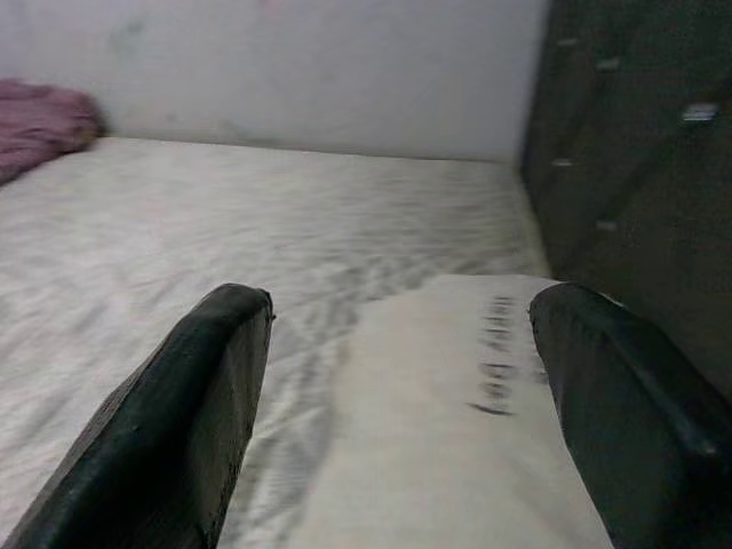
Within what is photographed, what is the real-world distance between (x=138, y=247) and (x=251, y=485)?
57.1cm

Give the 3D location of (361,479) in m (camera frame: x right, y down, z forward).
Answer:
(-0.004, 0.159, 0.350)

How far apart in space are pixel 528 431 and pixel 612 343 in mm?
293

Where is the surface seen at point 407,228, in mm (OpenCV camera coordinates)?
(83, -84, 948)

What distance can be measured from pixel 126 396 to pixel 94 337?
2.350 feet

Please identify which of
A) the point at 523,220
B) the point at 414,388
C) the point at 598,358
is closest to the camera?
the point at 598,358

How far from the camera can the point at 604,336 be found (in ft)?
0.25

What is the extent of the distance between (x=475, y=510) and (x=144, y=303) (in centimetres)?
62.3

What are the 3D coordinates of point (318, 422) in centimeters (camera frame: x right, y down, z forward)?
(-5.8, 18.5, 55.9)

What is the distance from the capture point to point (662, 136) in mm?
470

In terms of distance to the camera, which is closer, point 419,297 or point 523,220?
point 419,297

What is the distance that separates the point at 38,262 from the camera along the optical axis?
2.775 feet

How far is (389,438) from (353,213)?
684 millimetres

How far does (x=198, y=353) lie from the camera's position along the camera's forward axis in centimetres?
6.8

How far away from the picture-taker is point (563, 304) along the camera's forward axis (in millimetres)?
92

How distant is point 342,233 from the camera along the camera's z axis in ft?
3.04

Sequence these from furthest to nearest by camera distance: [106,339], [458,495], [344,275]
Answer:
1. [344,275]
2. [106,339]
3. [458,495]

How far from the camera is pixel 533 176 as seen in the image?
1.01 meters

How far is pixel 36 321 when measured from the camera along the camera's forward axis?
2.305ft

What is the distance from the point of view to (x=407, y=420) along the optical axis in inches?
14.71

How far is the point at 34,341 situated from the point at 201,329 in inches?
29.54

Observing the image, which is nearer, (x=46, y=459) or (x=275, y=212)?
(x=46, y=459)

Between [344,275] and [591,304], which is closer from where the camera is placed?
[591,304]
